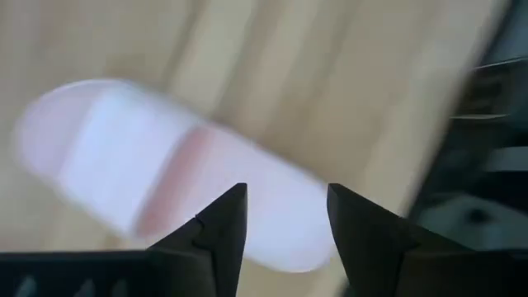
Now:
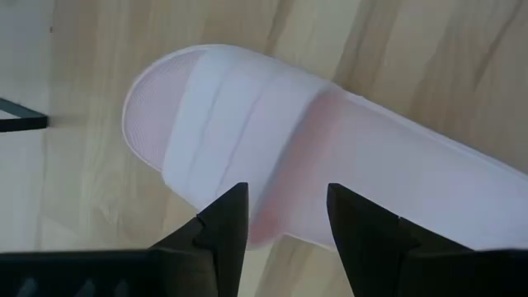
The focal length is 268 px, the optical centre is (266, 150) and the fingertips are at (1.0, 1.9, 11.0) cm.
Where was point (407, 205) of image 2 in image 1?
[258, 206]
